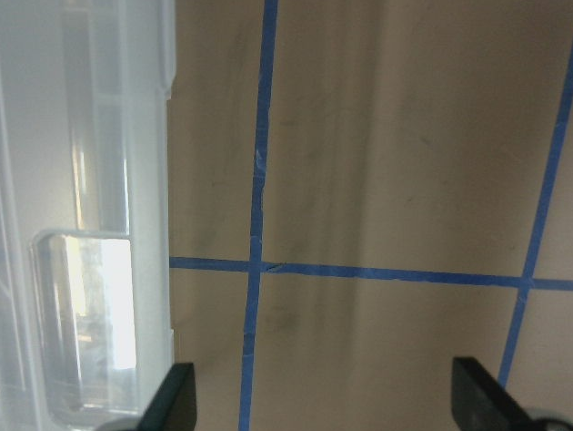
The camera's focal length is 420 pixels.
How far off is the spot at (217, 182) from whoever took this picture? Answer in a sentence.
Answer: From where the picture was taken, the spot at (217, 182) is about 33.7 cm away.
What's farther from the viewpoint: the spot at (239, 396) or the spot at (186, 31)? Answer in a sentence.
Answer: Of the spot at (239, 396) and the spot at (186, 31), the more remote from the camera is the spot at (239, 396).
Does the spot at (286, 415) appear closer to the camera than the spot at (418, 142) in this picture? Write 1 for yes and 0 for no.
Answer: 0
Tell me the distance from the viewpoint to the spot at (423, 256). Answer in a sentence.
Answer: The camera is separated from the spot at (423, 256) by 35.8 cm.
